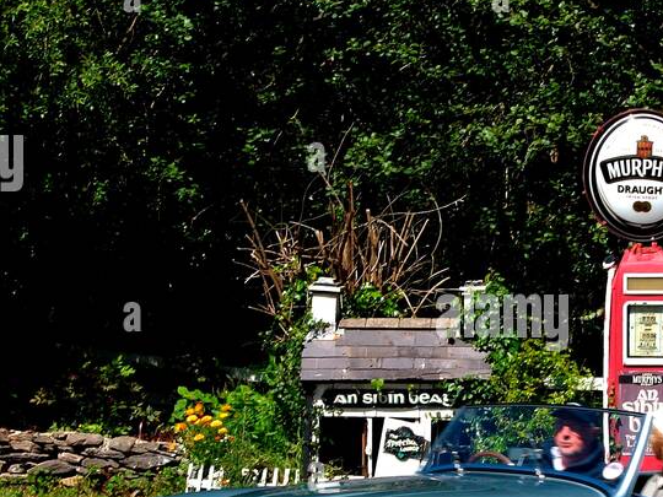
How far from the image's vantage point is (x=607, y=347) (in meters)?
12.6

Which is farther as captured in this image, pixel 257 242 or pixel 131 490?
pixel 257 242

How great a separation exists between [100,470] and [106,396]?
71.8 inches

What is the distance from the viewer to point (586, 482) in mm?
7201

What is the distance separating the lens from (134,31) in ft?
68.1

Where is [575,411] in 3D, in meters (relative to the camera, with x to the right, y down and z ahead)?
(1.18, 0.79, 7.62)

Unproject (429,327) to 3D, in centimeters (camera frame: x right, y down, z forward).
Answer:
(94, 75, 1528)

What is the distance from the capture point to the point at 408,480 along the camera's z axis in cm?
746

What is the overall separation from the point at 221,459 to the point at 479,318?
281 centimetres

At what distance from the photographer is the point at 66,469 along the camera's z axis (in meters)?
16.2

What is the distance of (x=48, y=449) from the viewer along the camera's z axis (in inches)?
642

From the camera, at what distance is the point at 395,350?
15.1 meters

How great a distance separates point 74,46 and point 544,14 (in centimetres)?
546

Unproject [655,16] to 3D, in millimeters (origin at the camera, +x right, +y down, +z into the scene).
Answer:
(3913, -2814, 19196)

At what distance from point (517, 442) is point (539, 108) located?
11.4m

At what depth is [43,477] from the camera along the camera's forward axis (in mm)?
16166

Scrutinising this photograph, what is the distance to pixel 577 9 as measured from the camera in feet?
61.9

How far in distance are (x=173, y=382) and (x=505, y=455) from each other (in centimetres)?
1149

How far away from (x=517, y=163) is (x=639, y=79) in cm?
197
